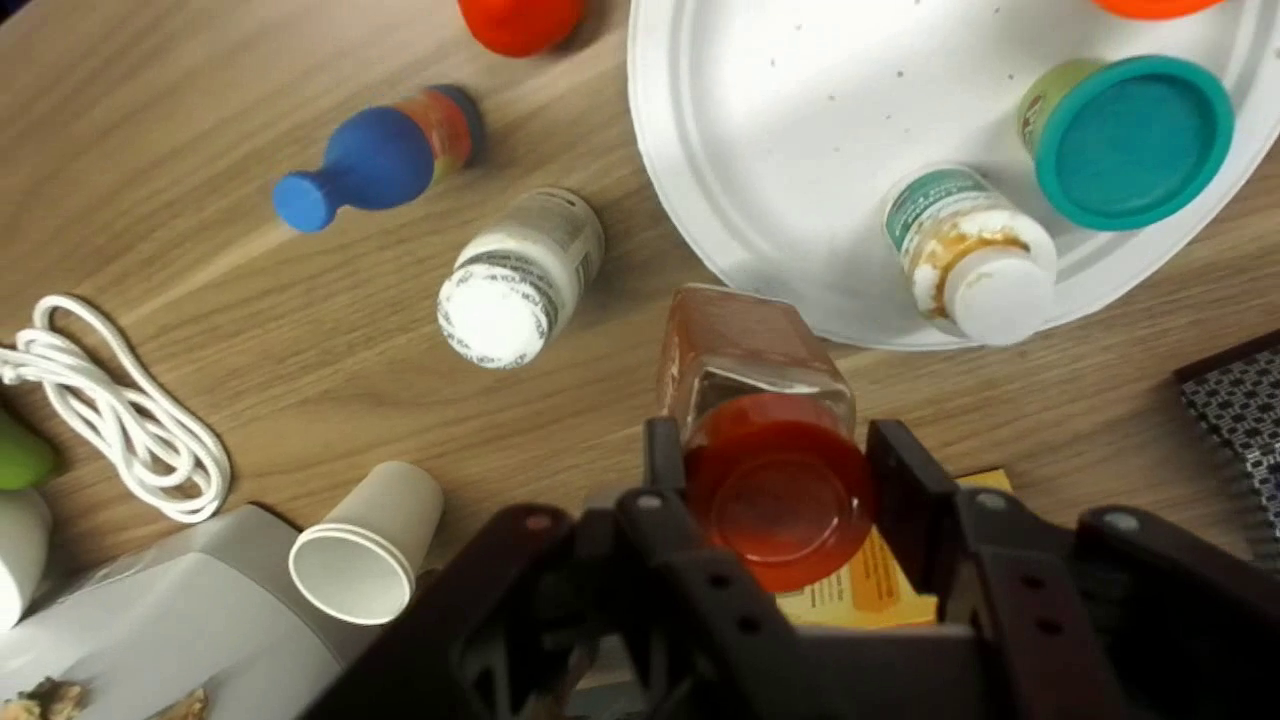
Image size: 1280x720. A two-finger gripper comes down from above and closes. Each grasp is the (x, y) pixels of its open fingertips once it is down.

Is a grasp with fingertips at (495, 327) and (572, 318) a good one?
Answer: No

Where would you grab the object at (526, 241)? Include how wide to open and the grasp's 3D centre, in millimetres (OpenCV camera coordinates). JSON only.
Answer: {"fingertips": [[447, 222], [591, 331]], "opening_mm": 66, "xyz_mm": [-45, -32, 274]}

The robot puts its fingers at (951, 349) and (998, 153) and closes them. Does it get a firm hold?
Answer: Yes

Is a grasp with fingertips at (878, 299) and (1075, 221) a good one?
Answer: Yes

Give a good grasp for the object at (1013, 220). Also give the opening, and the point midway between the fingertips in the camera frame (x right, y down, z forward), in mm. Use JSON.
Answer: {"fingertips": [[879, 305], [1070, 200]], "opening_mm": 63, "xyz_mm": [105, -35, 235]}

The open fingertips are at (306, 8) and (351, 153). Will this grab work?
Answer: No

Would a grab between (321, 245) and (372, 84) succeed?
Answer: Yes

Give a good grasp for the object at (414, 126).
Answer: [[336, 66], [396, 267]]

